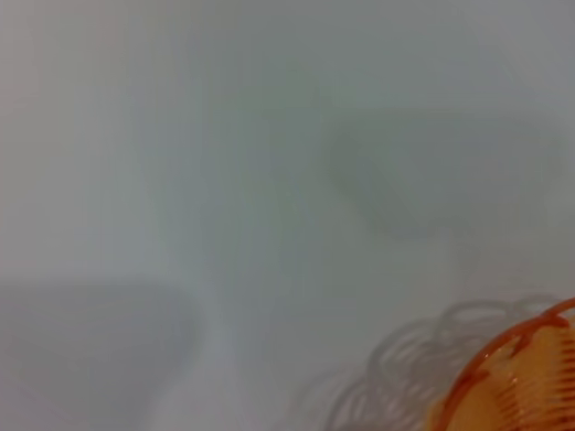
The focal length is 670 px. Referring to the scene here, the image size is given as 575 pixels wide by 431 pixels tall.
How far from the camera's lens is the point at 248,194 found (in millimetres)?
244

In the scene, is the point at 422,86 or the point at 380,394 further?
the point at 422,86

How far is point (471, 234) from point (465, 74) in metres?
0.076

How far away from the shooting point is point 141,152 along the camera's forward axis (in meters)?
0.238

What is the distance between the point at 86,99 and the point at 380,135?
11.4cm

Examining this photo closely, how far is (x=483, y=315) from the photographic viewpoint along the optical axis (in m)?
0.253

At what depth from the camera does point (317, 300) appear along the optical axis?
0.236 metres

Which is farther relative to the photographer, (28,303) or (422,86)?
(422,86)

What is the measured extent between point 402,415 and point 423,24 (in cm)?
17.0

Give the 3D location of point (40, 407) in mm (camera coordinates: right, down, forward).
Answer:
(-72, 56, 197)

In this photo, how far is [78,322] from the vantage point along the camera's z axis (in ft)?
0.688

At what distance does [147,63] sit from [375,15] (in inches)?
4.13

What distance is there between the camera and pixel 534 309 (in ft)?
0.854

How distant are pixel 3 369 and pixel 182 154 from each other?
92 mm

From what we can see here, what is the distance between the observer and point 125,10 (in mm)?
259

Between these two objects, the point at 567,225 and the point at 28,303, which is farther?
the point at 567,225

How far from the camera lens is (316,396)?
22.2cm

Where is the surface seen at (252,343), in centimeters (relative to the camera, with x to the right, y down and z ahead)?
(-1.2, 4.3, 22.3)

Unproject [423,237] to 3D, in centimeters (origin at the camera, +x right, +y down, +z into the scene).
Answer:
(5.2, 0.8, 25.9)

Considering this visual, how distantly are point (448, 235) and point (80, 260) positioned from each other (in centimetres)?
13.7

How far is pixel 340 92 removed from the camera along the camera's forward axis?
0.898 feet
